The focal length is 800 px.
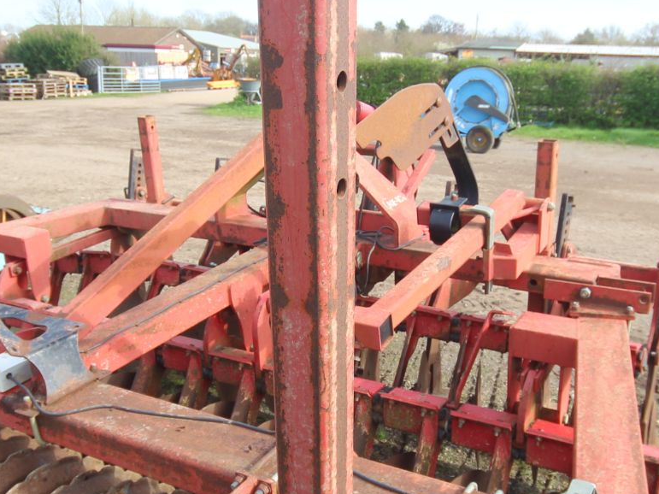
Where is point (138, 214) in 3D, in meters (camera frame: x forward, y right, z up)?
(4.28, -1.01, 0.16)

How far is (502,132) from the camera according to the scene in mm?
4815

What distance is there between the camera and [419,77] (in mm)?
25044

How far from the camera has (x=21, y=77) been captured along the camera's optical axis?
36331mm

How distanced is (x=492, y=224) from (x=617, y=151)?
1551 cm

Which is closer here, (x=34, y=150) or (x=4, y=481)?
(x=4, y=481)

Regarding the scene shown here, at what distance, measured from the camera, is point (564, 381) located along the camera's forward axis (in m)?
4.00

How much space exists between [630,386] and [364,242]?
1.67m

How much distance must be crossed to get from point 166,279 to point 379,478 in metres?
2.96

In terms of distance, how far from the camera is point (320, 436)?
1.11 m

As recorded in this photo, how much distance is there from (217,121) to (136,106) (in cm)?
757

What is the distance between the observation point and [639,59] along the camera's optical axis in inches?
1685

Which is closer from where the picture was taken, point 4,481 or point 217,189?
point 4,481

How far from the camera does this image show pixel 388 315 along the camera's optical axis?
107 inches

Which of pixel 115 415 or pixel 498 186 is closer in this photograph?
pixel 115 415

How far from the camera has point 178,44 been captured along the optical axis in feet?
209

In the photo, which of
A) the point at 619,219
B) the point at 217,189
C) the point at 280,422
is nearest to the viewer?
the point at 280,422

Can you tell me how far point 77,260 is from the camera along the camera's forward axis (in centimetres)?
486

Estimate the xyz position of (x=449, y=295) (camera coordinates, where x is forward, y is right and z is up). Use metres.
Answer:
(3.66, 0.55, -0.23)

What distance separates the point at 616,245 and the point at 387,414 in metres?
6.05

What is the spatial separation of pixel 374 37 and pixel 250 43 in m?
14.0

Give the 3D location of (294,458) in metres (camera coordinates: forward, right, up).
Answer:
(1.14, -0.05, -0.31)

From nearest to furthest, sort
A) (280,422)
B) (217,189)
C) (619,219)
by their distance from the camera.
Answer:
(280,422)
(217,189)
(619,219)
